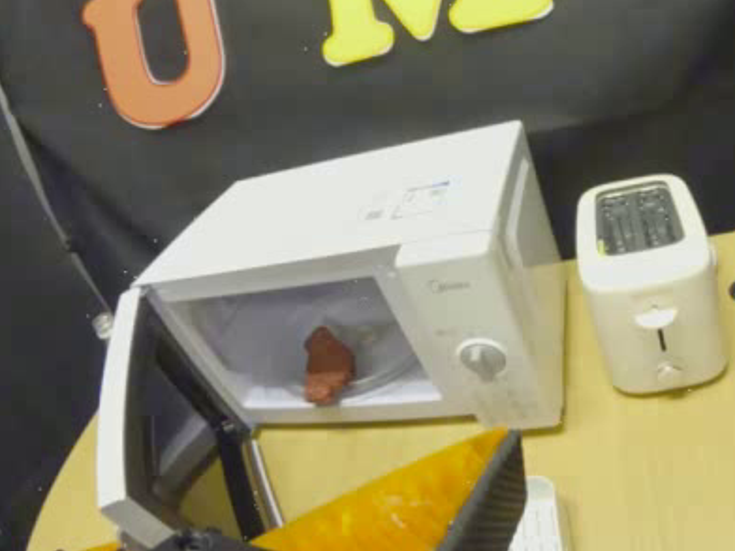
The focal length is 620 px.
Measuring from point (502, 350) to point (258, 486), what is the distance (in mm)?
361

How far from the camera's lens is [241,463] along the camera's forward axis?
2.214 ft

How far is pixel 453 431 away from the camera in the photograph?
2.073ft

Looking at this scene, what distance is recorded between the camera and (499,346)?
50.3 cm

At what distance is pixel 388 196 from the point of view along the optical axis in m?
0.600

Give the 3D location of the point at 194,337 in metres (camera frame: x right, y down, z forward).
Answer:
(-0.204, 0.080, 0.662)

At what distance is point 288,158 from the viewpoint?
0.978 meters

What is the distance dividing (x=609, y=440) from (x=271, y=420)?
0.406 m

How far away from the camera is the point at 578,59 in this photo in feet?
2.488

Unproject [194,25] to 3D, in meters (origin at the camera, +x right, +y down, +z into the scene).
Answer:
(-0.331, -0.429, 0.901)

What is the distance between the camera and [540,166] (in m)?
0.860

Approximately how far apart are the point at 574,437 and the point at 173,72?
2.863 ft

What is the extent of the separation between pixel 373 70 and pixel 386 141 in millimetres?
130

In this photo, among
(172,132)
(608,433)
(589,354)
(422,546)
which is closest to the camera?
(422,546)

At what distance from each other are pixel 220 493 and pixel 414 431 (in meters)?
0.249

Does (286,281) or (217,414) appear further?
(217,414)

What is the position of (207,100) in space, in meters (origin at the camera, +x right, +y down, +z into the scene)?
(-0.293, -0.304, 0.955)

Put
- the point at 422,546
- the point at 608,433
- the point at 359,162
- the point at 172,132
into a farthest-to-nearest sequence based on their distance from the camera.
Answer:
the point at 172,132, the point at 359,162, the point at 608,433, the point at 422,546

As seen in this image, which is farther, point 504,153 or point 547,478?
point 504,153

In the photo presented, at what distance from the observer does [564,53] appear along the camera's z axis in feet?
2.503

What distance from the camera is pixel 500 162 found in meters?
0.582

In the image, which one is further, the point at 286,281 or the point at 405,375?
the point at 405,375

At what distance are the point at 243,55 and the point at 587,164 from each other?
23.27 inches
